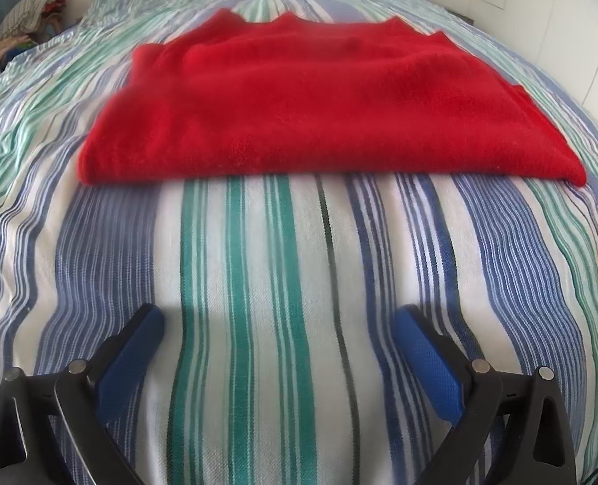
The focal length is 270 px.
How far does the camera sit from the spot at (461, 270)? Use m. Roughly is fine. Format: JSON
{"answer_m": 0.10}
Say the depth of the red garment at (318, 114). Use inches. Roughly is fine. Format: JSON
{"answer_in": 5}
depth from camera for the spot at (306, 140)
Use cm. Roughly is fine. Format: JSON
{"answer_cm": 11}
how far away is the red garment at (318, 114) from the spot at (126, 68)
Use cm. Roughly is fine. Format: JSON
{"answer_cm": 21}
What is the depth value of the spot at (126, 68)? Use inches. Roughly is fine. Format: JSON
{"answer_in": 7}
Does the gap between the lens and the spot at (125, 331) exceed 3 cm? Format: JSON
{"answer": true}
